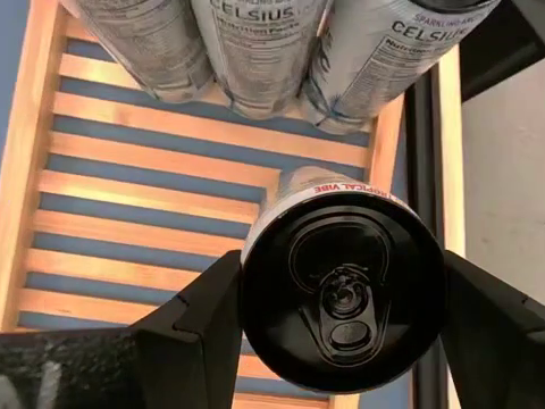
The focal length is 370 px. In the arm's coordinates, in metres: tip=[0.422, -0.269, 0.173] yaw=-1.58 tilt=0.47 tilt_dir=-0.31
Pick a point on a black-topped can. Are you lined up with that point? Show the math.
Black-topped can: at (342, 290)
Spot straight below the gripper: (336, 269)
Offset right in the image ≈ -0.002 m
Offset up in the image ≈ -0.004 m
Image right, in the arm's axes = (cos(yaw), sin(yaw)) = (cos(-1.58), sin(-1.58)) = (-0.009, -1.000)
Image up, in the arm's axes = (-sin(yaw), cos(yaw)) = (1.000, -0.009)
Move = offset right × image right + offset up × image up = -0.002 × (-0.009, -1.000) + (-0.004) × (1.000, -0.009) = (-0.004, 0.002) m
Target = tip + move = (0.422, -0.269) + (-0.004, 0.002) = (0.418, -0.267) m
Length of the move = √((-0.004)² + 0.002²) = 0.004 m
Lined up (within 0.02 m)? 0.004 < 0.02, so yes
